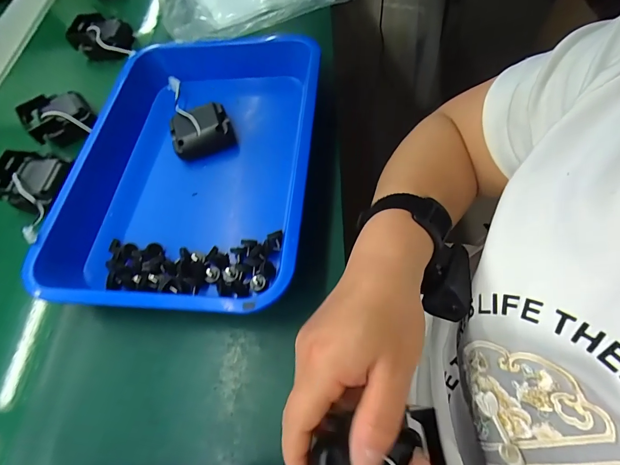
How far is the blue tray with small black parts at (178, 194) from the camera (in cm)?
38.6
